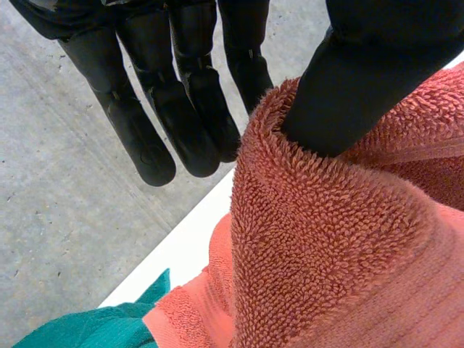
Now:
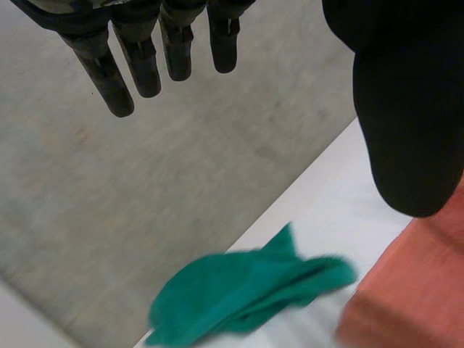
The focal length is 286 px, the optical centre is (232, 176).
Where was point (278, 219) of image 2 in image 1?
[158, 264]
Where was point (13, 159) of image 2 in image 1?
out of view
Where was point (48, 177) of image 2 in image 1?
out of view
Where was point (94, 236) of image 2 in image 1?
out of view
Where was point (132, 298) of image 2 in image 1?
out of view
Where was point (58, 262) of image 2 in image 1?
out of view
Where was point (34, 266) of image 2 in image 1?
out of view
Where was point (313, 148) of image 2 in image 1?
[203, 186]
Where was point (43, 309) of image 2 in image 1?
out of view
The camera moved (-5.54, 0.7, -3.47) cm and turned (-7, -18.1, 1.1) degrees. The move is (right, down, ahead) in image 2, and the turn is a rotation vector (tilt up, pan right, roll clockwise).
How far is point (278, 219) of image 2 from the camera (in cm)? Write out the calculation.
Match in image 1: (158, 264)
Lens distortion: small
Without the rotation = (158, 264) rotated by (7, 18.1, -1.1) degrees = (252, 225)
Shift in x = 252 - 278 = -26 px
Pixels from centre = 252 - 232 = 20 px
Depth = (focal length * move right - pixels from centre * move ahead) / shift = (286 * (-5.54) - 20 * (-3.47)) / (-26) = (-1584.44 - (-69.4)) / (-26) = -1515.04 / (-26) = 58.3 cm
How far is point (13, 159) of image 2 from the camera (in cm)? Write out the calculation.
Match in image 1: out of view, so can't triangulate
Depth by eye: about 58.7 cm
